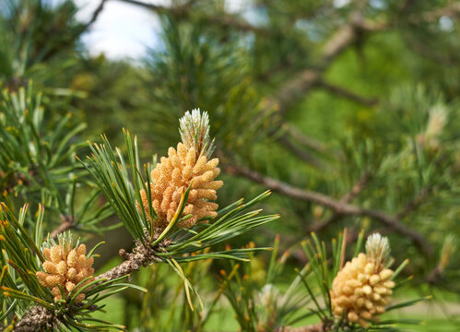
Prompt: what is distance of the brown woody branch at pixel <334, 205> to the camera
Response: 575 mm

Prompt: State how much farther from the camera the pine twig at pixel <343, 200> is than the pollen cone cluster at pixel <361, 290>.
Response: 282 mm

Prompt: Quick one: the male pine cone at pixel <185, 176> nearer the lens than point <406, 202>? Answer yes or no.
Response: Yes

